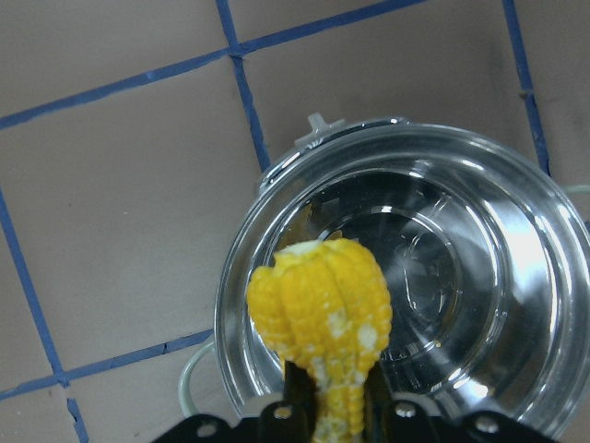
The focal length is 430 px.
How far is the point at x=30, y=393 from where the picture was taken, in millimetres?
407 mm
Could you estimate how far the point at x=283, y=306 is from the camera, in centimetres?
13.2 cm
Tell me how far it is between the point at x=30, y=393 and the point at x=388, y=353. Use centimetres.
33.9 cm
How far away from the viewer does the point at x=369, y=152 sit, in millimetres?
261 mm
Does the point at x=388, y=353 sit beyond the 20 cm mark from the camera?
yes
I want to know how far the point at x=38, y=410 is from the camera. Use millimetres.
408 mm
